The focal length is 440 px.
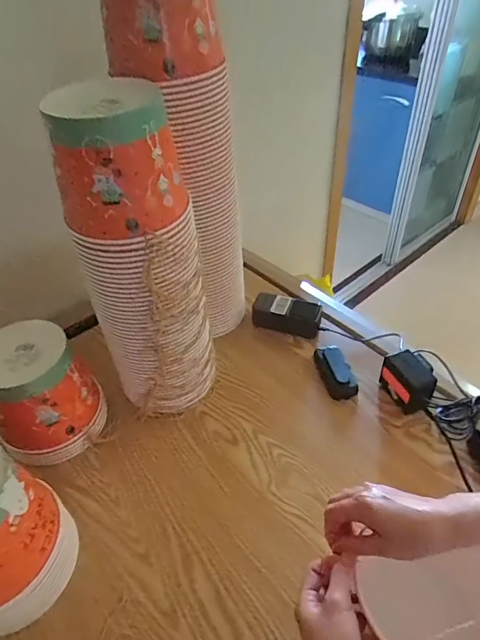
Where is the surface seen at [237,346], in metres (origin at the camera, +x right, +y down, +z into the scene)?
(-0.005, 0.050, 0.842)

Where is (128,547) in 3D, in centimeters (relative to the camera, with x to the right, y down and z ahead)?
(-14.8, 30.1, 58.2)

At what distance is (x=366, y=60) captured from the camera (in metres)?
2.182

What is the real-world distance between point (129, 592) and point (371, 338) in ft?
1.854

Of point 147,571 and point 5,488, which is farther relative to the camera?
point 147,571

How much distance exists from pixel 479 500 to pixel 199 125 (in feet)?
1.767

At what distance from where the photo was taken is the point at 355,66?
215.5cm

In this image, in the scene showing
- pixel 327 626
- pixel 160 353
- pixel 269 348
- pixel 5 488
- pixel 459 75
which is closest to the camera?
pixel 327 626

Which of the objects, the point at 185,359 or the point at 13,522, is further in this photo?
the point at 185,359

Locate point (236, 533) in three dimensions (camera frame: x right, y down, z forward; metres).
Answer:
(-0.004, 0.286, 0.591)

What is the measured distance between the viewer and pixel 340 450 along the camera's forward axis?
671 millimetres

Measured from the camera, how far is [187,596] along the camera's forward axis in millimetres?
539

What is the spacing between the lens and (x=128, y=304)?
1.928 ft

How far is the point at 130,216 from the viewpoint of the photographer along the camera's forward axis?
49.6 cm

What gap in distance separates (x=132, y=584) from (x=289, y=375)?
396 mm

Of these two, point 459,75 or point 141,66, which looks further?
point 459,75

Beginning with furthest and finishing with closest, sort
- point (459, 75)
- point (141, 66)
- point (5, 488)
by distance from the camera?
point (459, 75)
point (141, 66)
point (5, 488)

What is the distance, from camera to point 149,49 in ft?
1.754

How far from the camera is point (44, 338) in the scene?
639 millimetres

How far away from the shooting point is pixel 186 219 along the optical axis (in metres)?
0.560

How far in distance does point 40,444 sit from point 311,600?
1.441ft

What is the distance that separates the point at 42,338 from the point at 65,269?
26.5 centimetres

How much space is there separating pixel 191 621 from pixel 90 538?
170 mm
